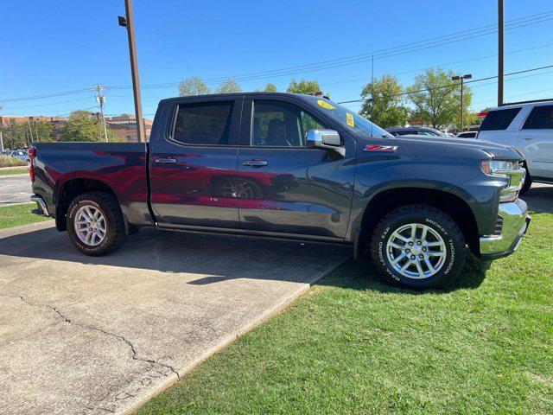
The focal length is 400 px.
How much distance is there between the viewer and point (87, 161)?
16.1ft

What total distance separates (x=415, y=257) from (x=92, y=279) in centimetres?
332

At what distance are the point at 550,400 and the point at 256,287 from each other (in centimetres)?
240

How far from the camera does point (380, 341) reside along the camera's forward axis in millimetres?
2766

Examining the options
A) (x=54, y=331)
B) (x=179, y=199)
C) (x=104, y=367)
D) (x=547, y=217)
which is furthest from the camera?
(x=547, y=217)

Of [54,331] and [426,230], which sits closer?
[54,331]

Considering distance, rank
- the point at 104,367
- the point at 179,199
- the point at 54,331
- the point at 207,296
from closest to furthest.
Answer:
1. the point at 104,367
2. the point at 54,331
3. the point at 207,296
4. the point at 179,199

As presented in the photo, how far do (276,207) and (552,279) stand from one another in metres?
2.74

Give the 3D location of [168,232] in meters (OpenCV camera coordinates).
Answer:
(-1.72, 0.39, 6.29)

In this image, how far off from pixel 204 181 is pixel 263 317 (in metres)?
1.81

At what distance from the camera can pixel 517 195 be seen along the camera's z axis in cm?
392

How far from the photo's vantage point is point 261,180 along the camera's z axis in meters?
4.12

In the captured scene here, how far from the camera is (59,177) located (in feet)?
16.5

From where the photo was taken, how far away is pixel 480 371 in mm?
2396

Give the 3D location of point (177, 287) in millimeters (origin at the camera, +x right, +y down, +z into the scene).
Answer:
(-978, 790, 3912)

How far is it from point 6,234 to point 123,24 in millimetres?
6351

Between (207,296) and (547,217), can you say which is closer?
(207,296)

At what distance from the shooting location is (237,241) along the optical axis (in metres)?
5.60

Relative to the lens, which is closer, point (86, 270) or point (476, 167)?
point (476, 167)

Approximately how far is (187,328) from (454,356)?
190 centimetres

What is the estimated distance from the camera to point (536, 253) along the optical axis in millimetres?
4578

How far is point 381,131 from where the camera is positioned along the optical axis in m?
4.44

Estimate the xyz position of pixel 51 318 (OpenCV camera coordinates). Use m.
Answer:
(-1.87, 0.92, 3.29)
